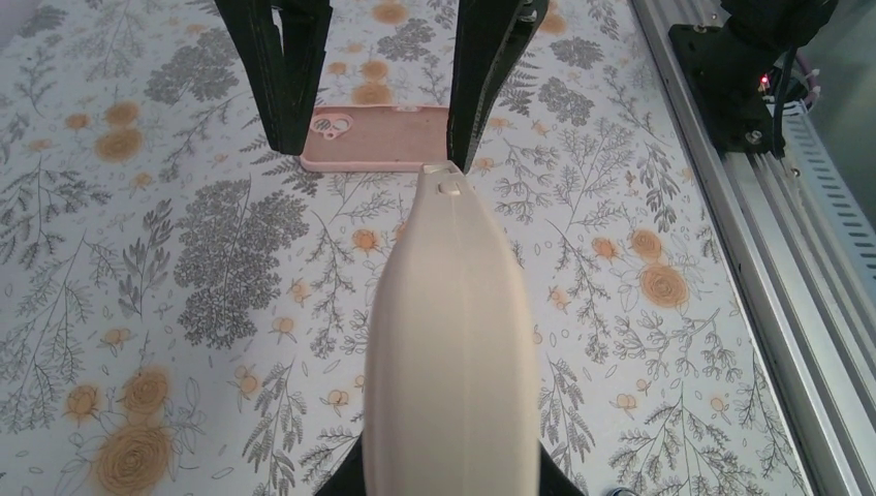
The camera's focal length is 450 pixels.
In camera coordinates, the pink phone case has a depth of 43 centimeters.
